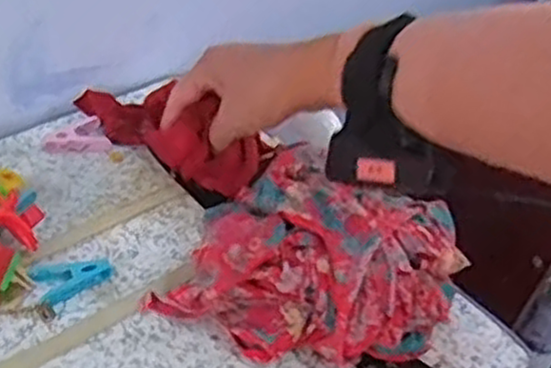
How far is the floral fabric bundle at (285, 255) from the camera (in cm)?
50.2
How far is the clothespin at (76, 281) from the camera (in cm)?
52.8
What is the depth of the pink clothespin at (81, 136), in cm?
62.6
